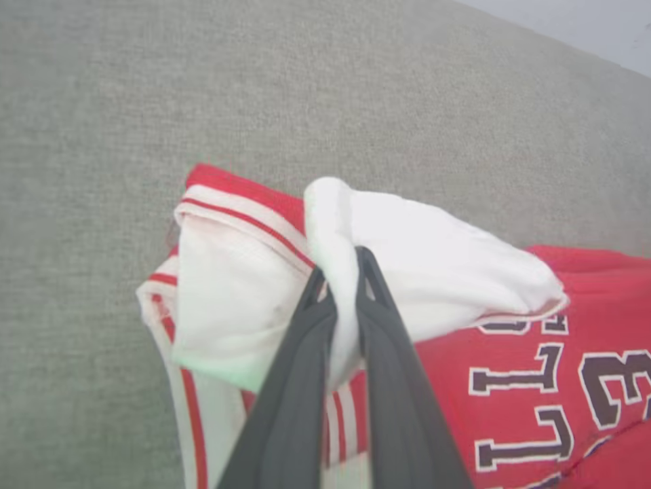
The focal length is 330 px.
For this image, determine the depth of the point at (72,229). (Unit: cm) 13.9 cm.
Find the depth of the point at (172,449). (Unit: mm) 124 mm.
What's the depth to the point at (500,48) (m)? 0.292 m.
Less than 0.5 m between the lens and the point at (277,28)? Yes.
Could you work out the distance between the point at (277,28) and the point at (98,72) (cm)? 10.9 cm.
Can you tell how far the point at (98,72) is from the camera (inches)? 6.6 in.
